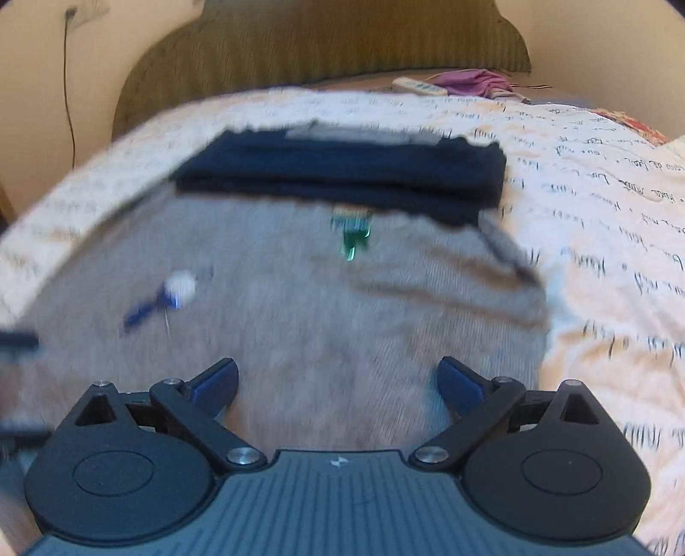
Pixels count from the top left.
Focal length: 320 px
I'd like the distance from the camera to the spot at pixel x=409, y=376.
5.7 in
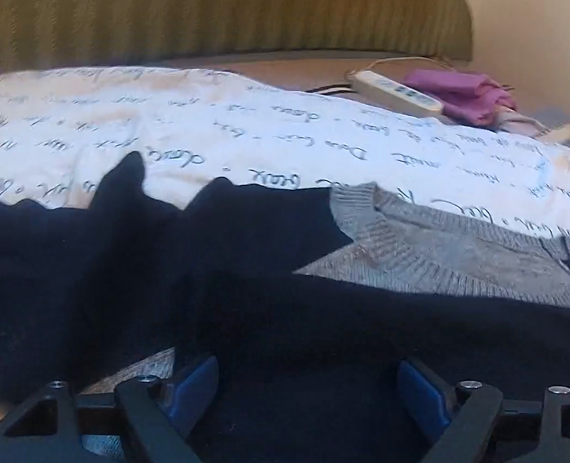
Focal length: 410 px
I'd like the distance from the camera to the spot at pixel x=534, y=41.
57.7 in
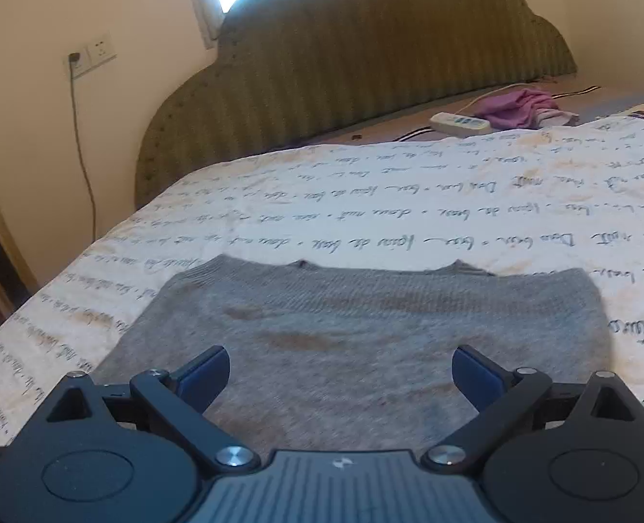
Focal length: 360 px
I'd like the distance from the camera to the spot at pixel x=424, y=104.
47.6 in
